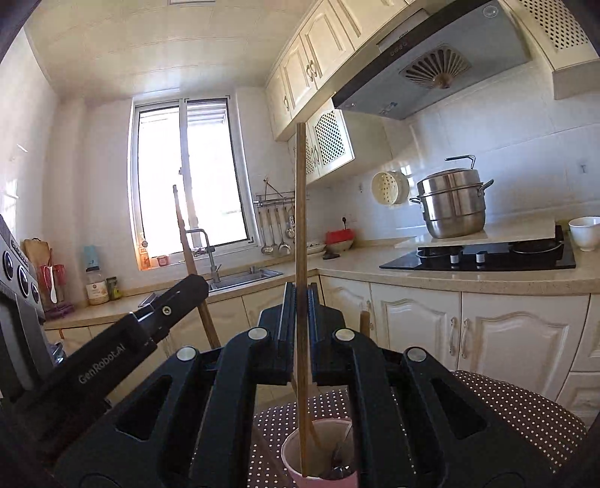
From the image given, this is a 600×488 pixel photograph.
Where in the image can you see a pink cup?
(319, 454)

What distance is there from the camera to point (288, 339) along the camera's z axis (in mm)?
76

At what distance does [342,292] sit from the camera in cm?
108.2

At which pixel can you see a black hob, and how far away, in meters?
(487,257), 0.590 meters

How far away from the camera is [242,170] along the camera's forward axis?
177.9 cm

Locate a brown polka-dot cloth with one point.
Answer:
(506, 405)

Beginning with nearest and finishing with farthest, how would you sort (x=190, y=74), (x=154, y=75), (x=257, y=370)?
(x=257, y=370), (x=154, y=75), (x=190, y=74)

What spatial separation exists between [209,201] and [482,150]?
182.1 centimetres

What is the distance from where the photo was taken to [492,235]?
0.582 m

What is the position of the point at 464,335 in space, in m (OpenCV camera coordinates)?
(0.483, 0.307, 0.508)

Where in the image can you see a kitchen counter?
(375, 262)

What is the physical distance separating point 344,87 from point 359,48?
0.235m

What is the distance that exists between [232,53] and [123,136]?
106.2 cm

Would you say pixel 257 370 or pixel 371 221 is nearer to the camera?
pixel 257 370

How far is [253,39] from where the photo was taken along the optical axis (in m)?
1.208

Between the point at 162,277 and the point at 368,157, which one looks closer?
the point at 368,157

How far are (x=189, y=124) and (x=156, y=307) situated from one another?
2.034 metres

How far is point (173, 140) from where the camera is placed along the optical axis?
1597 mm

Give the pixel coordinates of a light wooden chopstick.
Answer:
(300, 225)

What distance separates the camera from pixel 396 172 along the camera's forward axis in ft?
4.345

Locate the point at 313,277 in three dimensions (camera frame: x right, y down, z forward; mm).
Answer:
(66, 251, 1244)

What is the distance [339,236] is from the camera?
1765 mm

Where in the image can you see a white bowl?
[585, 233]
